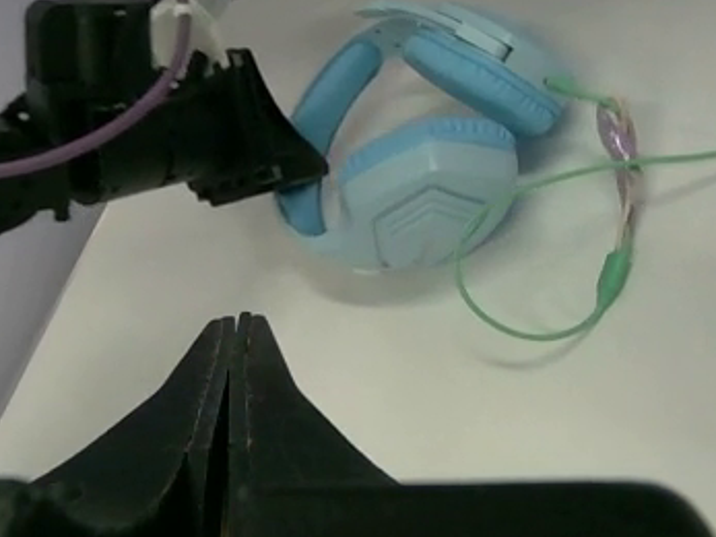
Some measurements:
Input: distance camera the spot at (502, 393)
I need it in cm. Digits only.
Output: 46
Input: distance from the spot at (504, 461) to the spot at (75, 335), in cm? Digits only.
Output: 48
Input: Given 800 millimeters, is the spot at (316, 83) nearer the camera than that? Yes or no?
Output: yes
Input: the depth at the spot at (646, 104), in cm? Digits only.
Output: 50
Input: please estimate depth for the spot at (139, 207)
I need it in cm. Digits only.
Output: 82
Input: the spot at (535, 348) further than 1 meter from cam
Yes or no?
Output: no
